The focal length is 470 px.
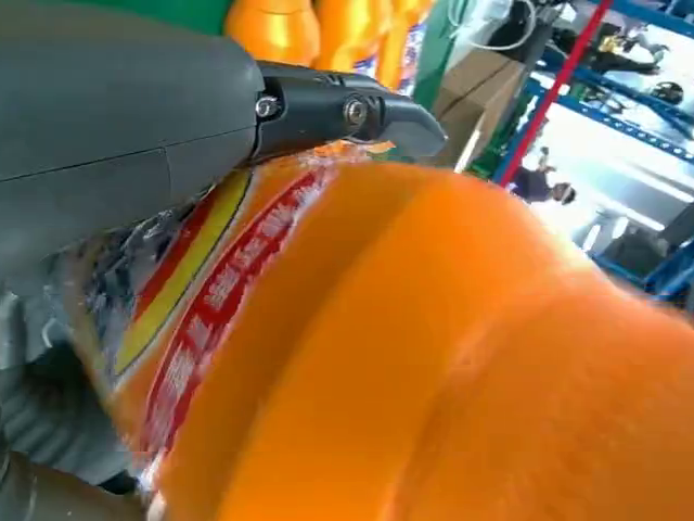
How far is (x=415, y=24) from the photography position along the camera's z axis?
0.502 meters

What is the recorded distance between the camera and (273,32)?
349 mm

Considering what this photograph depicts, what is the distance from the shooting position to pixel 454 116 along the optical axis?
2.962ft

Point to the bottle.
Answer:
(453, 358)

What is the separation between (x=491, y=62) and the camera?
93.7cm
